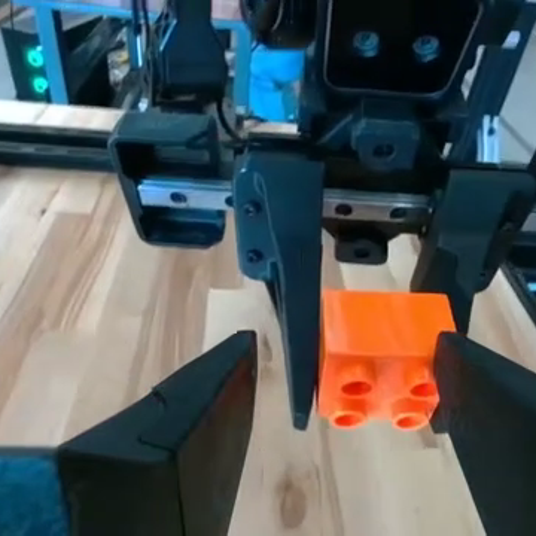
<question>What's the lateral misalignment of the block relative to the jaws?</question>
<answer>0.7 cm to the right</answer>
<question>Along the approach axis only, how far from the fingertips to the block?</question>
<answer>roughly 0.6 cm</answer>
